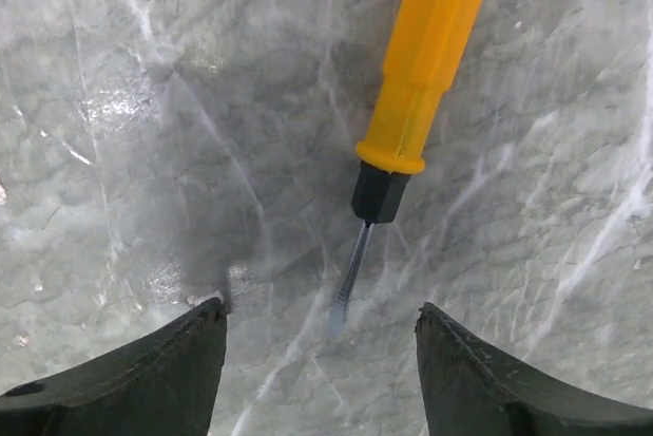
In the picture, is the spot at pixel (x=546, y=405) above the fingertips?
No.
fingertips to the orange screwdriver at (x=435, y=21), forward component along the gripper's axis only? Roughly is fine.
That'd be 1 inch.
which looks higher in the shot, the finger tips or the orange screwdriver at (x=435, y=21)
In the shot, the orange screwdriver at (x=435, y=21) appears higher than the finger tips.
